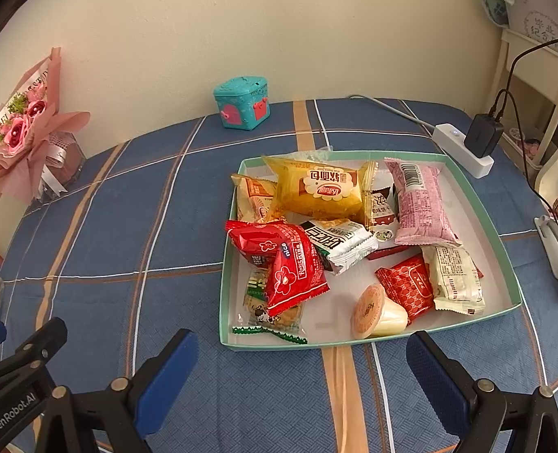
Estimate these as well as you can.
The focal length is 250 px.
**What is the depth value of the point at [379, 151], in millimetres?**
302

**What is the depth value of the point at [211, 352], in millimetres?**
199

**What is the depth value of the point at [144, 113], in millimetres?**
480

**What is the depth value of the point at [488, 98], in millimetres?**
419

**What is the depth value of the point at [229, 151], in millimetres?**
383

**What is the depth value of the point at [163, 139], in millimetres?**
465

